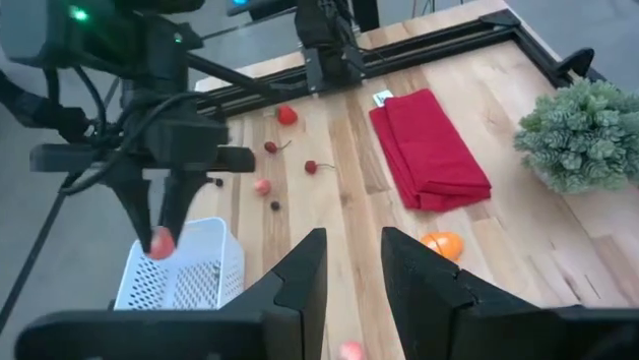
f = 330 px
Depth estimate for the spot at pixel <361, 322>, please. Round it. Answer: 0.42 meters.
Depth estimate for the folded red cloth at <429, 150>, please. Round it. Answer: 0.55 meters.
Depth estimate for the spot at pixel <354, 294>, please. Round it. Answer: 0.45 meters.
Depth estimate for the bushy green plant at <585, 135>, please. Round it. Answer: 0.36 meters.
Depth estimate for the spot at pixel <501, 43>, please. Round it. Answer: 0.68 meters.
